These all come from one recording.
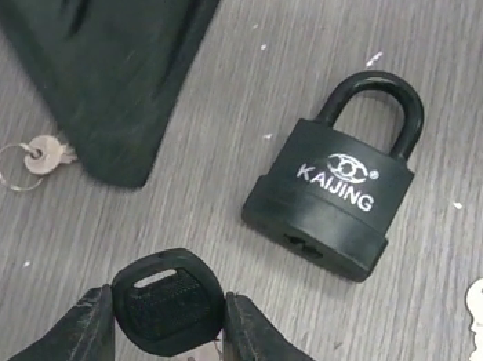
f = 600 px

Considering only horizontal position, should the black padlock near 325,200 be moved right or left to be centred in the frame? left
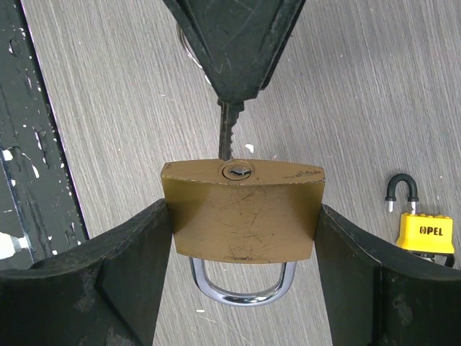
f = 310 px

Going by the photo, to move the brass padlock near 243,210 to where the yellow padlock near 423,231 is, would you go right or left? right
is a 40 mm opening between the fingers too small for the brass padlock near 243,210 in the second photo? Yep.
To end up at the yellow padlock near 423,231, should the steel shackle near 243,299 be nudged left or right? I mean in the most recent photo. right
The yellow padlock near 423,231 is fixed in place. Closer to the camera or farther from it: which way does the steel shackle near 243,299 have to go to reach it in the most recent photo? farther
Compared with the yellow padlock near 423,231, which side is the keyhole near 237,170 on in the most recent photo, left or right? left
